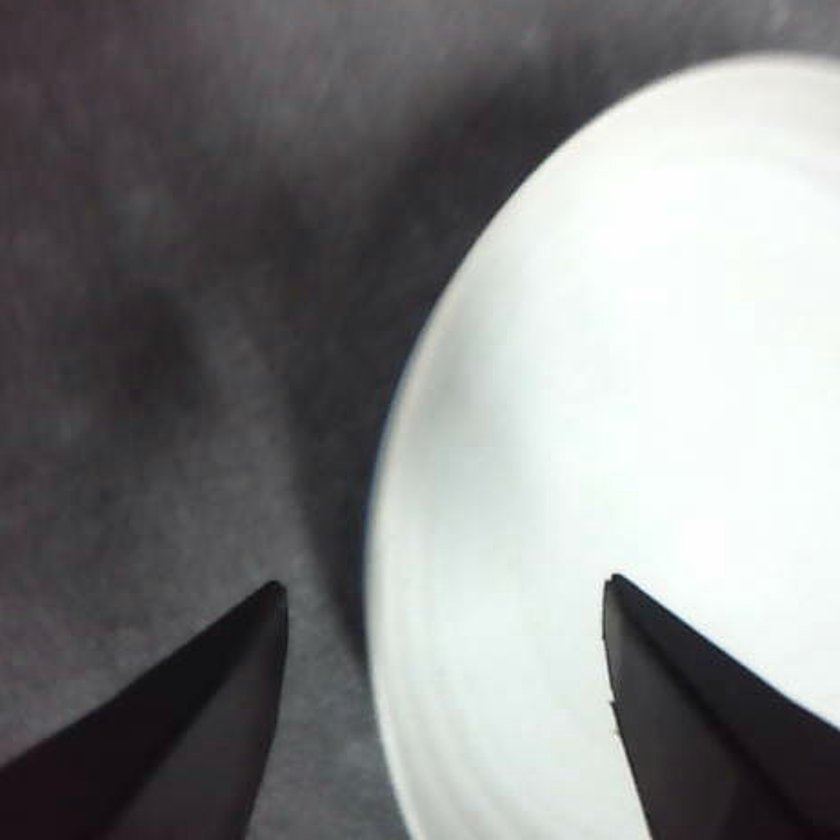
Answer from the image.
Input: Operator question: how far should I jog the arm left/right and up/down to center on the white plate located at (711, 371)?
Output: You'd go 6.3 cm right and 0.8 cm up.
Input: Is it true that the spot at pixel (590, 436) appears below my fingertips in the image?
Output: No.
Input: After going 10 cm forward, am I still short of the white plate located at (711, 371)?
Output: No
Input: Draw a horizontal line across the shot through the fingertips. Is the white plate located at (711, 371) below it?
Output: No.
